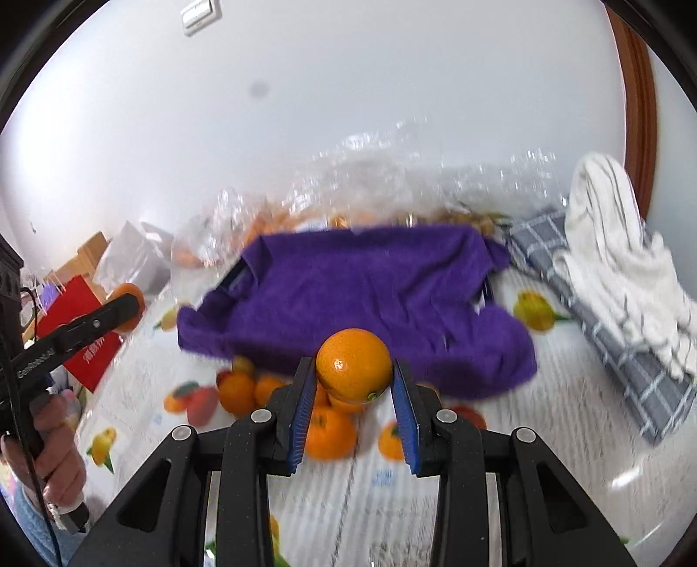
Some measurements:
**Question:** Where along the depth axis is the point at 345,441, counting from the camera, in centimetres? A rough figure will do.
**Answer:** 17 cm

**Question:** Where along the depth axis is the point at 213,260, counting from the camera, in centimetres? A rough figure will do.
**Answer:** 42 cm

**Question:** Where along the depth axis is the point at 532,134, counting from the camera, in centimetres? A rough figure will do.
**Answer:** 31 cm

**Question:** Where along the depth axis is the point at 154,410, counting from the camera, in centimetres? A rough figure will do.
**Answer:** 23 cm

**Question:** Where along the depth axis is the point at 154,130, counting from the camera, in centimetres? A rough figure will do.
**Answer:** 39 cm

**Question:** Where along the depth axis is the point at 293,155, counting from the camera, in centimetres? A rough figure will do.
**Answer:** 42 cm

